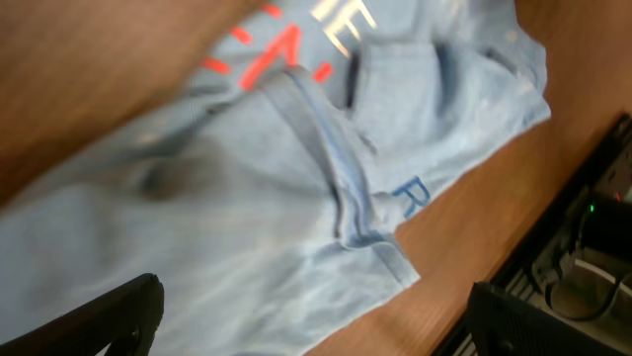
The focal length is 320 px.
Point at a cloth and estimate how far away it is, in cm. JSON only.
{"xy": [244, 196], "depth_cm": 19.4}
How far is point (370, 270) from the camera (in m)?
0.249
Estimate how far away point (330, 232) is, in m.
0.234
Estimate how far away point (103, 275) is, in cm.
16.7
